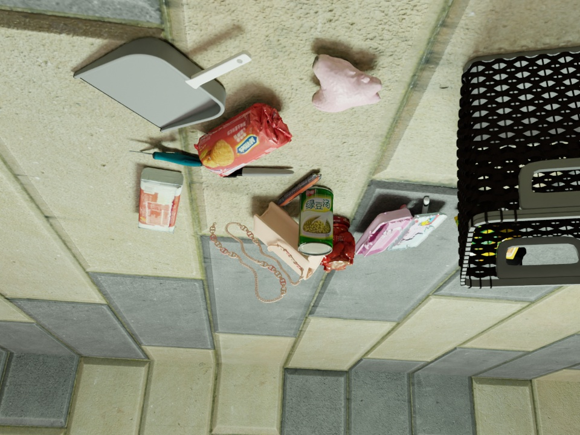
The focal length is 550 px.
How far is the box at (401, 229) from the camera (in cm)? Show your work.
Endpoints: (362, 234), (446, 218)
Actual size ~ 18.1 cm
Size in the image = sqrt((446 - 362)**2 + (234 - 218)**2) = 86 px
Depth = focal length * actual size / size in the image = 550 * 18.1 / 86 = 115.8 cm
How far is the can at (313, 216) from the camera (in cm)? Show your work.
Endpoints: (317, 185), (315, 255)
Actual size ~ 13.5 cm
Size in the image = sqrt((317 - 315)**2 + (255 - 185)**2) = 70 px
Depth = focal length * actual size / size in the image = 550 * 13.5 / 70 = 106.1 cm
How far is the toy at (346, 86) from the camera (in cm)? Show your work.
Endpoints: (312, 98), (380, 98)
Actual size ~ 9.2 cm
Size in the image = 380 - 312 = 68 px
Depth = focal length * actual size / size in the image = 550 * 9.2 / 68 = 74.4 cm
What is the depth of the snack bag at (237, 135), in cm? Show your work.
Endpoints: (200, 161), (281, 118)
Actual size ~ 14.3 cm
Size in the image = sqrt((281 - 200)**2 + (161 - 118)**2) = 92 px
Depth = focal length * actual size / size in the image = 550 * 14.3 / 92 = 85.5 cm
